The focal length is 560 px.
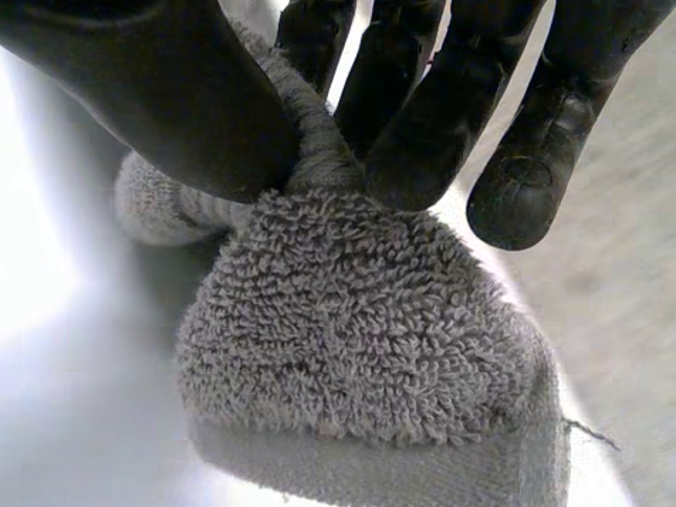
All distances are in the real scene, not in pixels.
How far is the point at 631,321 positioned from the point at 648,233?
0.300ft

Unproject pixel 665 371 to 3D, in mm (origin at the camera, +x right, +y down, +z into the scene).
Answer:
(326, 118, 555)

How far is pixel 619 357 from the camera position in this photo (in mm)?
580

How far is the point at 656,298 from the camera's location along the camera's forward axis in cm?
55.9

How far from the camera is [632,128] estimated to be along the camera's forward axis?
57.2cm

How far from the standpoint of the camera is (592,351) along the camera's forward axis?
0.596 meters

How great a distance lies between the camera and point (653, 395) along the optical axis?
0.562 meters

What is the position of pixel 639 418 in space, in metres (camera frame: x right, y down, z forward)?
(0.308, 0.168, 0.570)

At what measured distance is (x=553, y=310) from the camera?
2.035 ft

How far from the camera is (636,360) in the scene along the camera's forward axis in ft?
1.874

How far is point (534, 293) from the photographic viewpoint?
0.632 m

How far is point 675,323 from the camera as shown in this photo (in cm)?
55.0

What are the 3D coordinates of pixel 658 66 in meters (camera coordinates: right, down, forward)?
(0.321, -0.188, 0.558)
